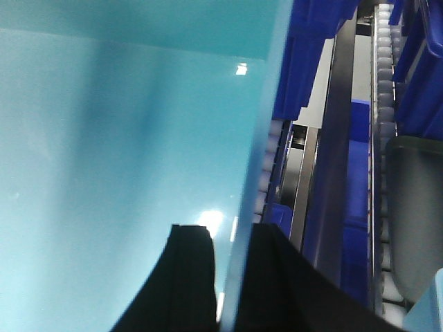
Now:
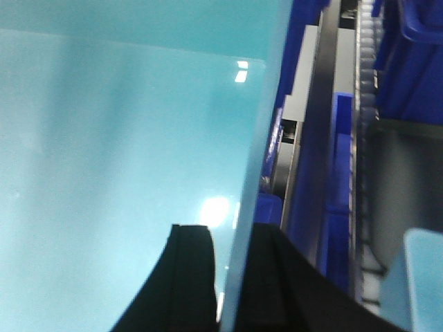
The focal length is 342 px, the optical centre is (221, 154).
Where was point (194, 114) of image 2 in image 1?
[194, 111]
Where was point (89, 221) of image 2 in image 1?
[89, 218]
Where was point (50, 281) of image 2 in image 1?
[51, 278]
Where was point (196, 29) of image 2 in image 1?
[196, 25]
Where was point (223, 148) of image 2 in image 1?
[223, 145]
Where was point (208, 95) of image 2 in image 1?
[208, 91]
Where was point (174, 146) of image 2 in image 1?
[174, 143]
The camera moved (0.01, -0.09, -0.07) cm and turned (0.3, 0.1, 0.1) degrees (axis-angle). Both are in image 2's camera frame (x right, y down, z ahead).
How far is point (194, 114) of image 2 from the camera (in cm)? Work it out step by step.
Same point in image 1: (194, 111)
Lens distortion: small
With the camera's turn undone = (194, 111) rotated by (-0.3, -0.1, -0.1) degrees = (193, 113)
Parallax in x = 193 - 194 = -1 px, too small to triangulate
Depth: about 20.7 cm
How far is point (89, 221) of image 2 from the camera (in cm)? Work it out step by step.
Same point in image 1: (89, 218)
Lens distortion: small
With the camera's turn undone = (89, 218) rotated by (-0.3, -0.1, -0.1) degrees = (88, 220)
Parallax in x = 88 - 89 = -1 px, too small to triangulate
Depth: about 20.4 cm
